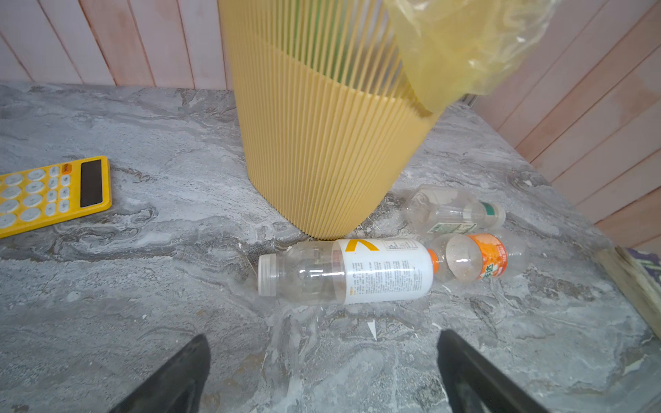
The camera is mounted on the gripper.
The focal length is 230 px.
Question: which direction should the robot hand go, and how much, to face the yellow lattice bin @ (322, 143) straight on
Answer: left by 0.1 inches, up by 1.9 inches

Question: Is the yellow calculator @ (53, 192) to your left, gripper-wise?
Answer: yes

Question: Suppose you drive the end effector forward by 4 inches. Would you still come up short of the yellow calculator @ (53, 192)?
Answer: yes

Question: What direction, left or right, puts the gripper in line with the green-banded cap @ (493, 211)?
Answer: right

Question: Range to the green-banded cap @ (493, 211)?
Answer: 13.9 inches

